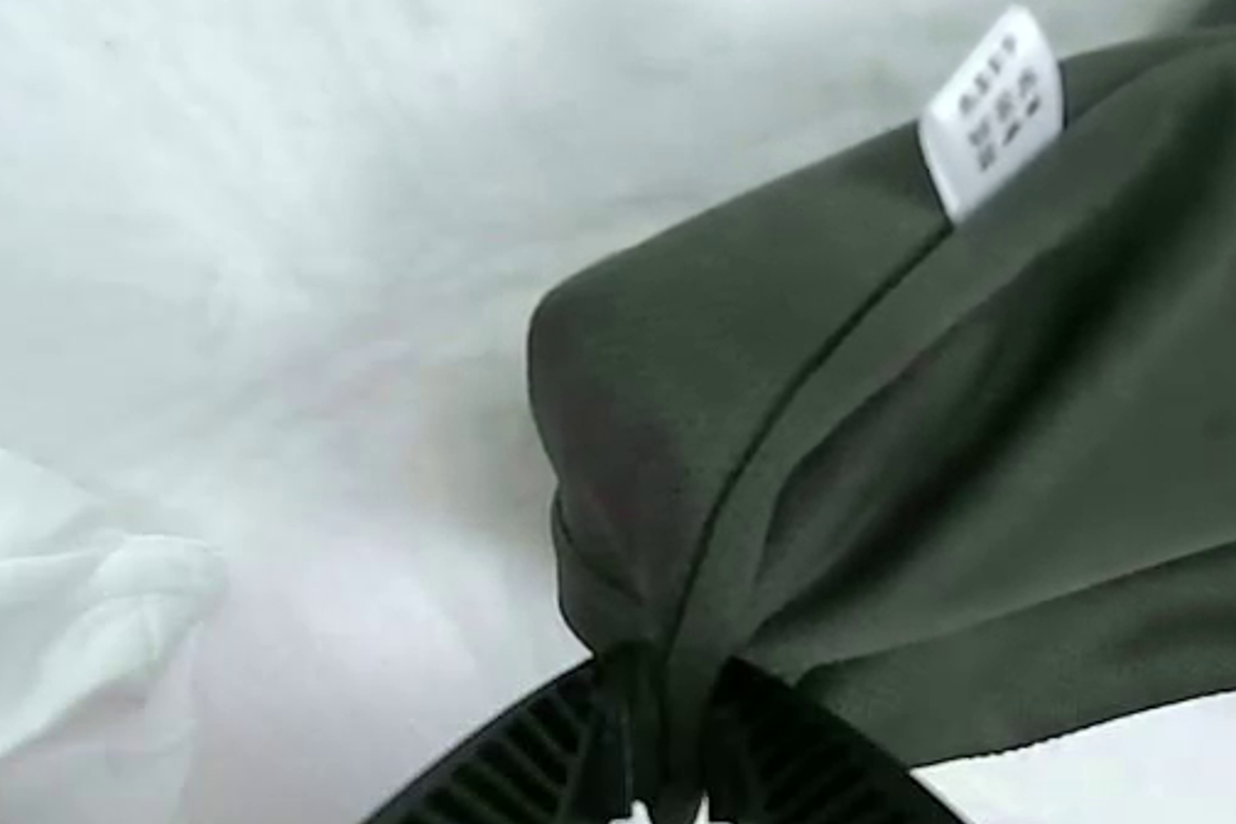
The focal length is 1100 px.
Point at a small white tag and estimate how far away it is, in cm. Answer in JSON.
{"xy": [991, 114], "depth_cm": 13.3}
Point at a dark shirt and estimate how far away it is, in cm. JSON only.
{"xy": [1126, 425], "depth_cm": 15.4}
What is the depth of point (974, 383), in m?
0.15
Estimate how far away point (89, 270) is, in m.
0.15
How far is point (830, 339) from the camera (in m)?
0.14
